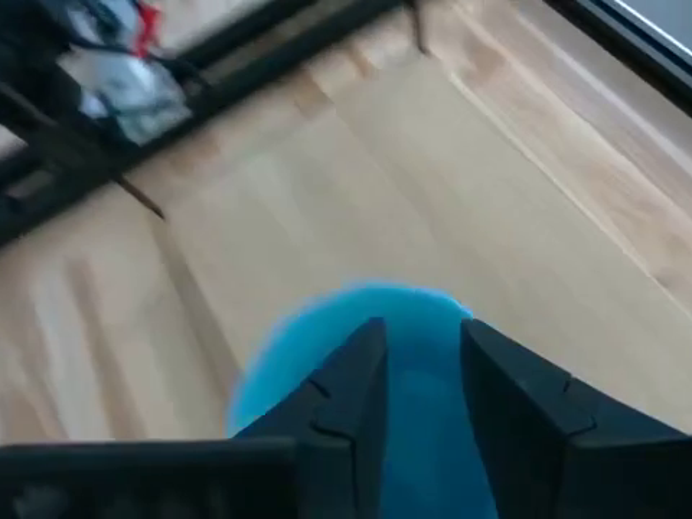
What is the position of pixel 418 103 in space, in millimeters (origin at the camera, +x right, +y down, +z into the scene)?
(46, -98, 289)

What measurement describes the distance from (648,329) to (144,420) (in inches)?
11.45

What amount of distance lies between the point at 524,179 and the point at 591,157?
7.9cm

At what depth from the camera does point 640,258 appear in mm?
261

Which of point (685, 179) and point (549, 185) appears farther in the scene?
point (685, 179)

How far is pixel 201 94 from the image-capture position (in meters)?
0.376

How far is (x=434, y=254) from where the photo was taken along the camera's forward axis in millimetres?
248

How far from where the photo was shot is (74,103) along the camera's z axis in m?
0.340

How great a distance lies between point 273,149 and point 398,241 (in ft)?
0.349

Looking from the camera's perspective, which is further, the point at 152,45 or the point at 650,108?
the point at 152,45

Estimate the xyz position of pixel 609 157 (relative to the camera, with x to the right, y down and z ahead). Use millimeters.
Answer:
(172, -67, 290)

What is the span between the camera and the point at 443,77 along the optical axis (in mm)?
293

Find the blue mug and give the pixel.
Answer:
(351,325)

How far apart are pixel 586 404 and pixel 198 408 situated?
0.274 m

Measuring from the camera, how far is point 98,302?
0.349 m

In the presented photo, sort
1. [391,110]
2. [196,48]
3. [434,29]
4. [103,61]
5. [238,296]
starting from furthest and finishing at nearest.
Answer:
[196,48], [434,29], [103,61], [391,110], [238,296]

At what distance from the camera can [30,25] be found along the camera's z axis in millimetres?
291

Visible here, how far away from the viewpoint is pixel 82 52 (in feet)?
1.078
